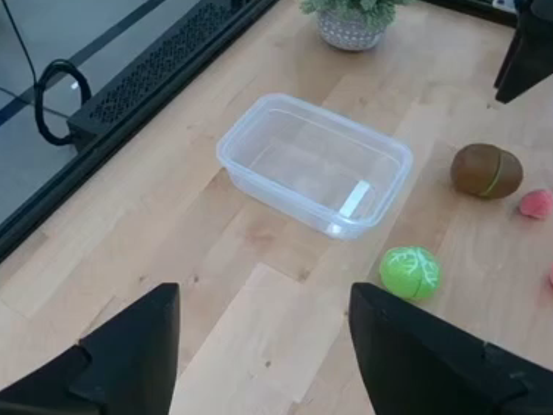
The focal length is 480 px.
If you stretched a string from the point at [408, 200] straight to the point at [96, 262], how long would it be? Answer in a sentence. The direct distance between the point at [408, 200] and the point at [96, 262] works out to 0.320 m.
Is the point at [408, 200] farther from the camera than the point at [136, 19], or is it the other way around? Answer in a sentence. Comparing the point at [408, 200] with the point at [136, 19], the object at greater depth is the point at [136, 19].
Is the point at [478, 184] farther from the camera than the point at [364, 75], or is it the other way around? Answer in a sentence. Of the point at [478, 184] and the point at [364, 75], the more distant from the viewpoint is the point at [364, 75].
Estimate depth: the point at [452, 142]. Answer in a sentence. The camera sees the point at [452, 142] at a depth of 0.570 m.
Can you tell how far the point at [96, 262] is from the camera? Answer in a sentence. From the viewpoint of this photo, the point at [96, 262] is 0.433 m away.
How much distance separates the camera from the point at [414, 214]? Tell me briefly. The depth at the point at [414, 214] is 0.501 m.
Q: distance between the point at [414, 214] and the point at [364, 75]? Answer in a sentence. As the crow flies, the point at [414, 214] to the point at [364, 75] is 0.222 m.
